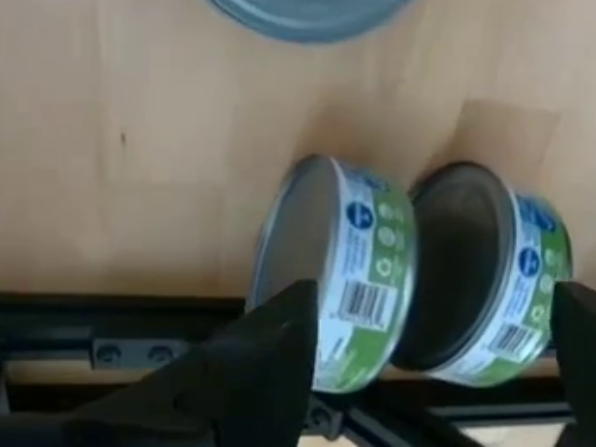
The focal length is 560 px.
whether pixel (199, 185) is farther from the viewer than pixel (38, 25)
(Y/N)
Y
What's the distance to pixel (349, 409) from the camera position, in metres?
0.233
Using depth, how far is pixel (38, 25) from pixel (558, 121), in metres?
0.207
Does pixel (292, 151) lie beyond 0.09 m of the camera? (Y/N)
Y
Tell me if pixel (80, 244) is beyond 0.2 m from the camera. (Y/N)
Y
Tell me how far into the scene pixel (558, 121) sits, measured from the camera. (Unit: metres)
0.236
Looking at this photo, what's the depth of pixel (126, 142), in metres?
0.222
